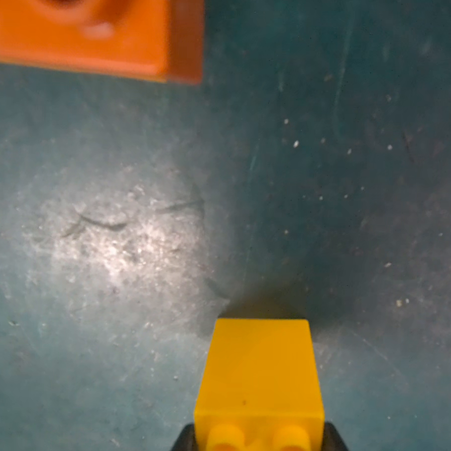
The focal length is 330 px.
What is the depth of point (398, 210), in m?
0.10
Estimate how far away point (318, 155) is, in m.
0.10
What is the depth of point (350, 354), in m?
0.12
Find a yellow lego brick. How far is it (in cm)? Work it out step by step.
Position in the image: (260, 412)
Opposite edges: (194, 416), (323, 419)
Size in the image = sqrt((323 - 194)**2 + (419 - 416)**2) = 129 px
Physical size ~ 3.2 cm
Depth = focal length * physical size / size in the image = 330 * 3.2 / 129 = 8.2 cm
